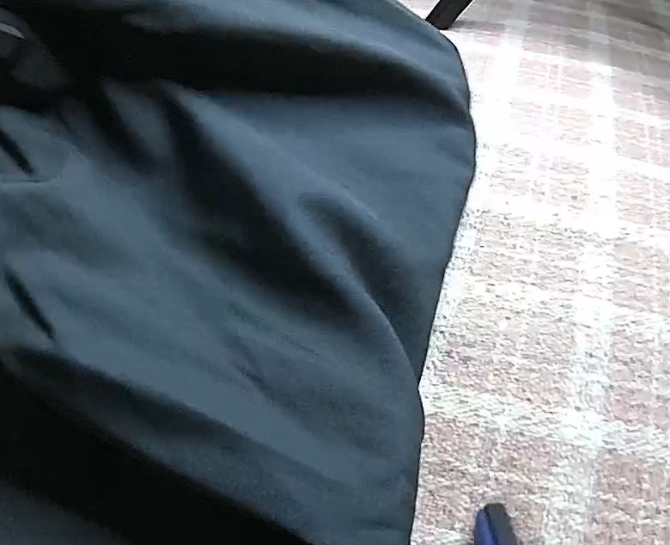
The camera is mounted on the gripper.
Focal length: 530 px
3D dist pixel (634, 104) to pixel (511, 230) = 11.1cm
pixel (130, 335) z distance from camera = 10.9cm
depth reading for pixel (88, 5) = 12.2cm
pixel (634, 104) vs pixel (166, 301) closest = Pixel (166, 301)
